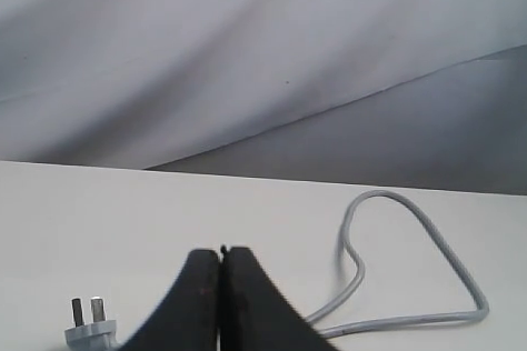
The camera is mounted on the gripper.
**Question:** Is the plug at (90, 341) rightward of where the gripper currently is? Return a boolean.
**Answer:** False

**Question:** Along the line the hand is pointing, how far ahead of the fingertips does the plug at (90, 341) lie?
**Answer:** Looks like 21.6 centimetres.

